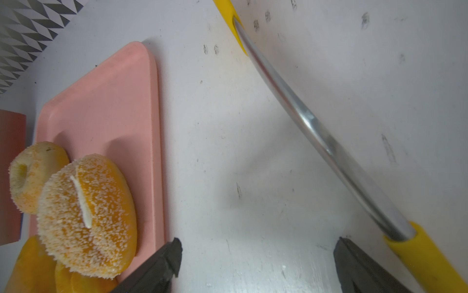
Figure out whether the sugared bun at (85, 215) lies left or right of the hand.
left

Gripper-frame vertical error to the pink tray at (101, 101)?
4.7 cm up

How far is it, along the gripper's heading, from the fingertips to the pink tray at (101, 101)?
15.6 cm

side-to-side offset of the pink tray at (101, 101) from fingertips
19.3 cm left

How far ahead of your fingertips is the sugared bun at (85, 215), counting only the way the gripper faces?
2.9 cm

